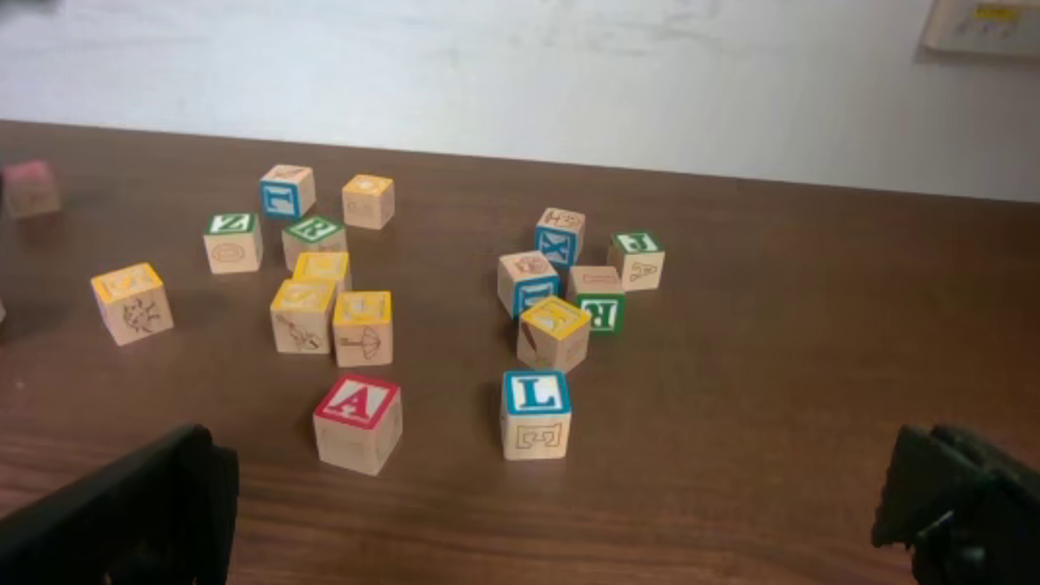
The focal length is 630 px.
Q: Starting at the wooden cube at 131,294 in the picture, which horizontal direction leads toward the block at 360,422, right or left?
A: right
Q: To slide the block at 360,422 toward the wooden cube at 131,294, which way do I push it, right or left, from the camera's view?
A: left
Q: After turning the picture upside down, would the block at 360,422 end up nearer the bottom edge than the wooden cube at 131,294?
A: no
